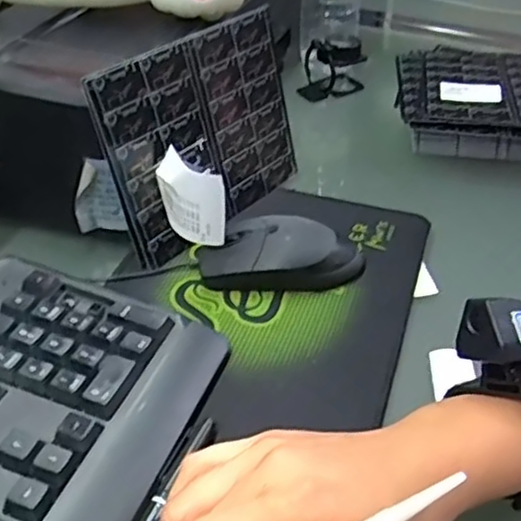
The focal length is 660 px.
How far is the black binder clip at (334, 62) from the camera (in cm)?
71.8
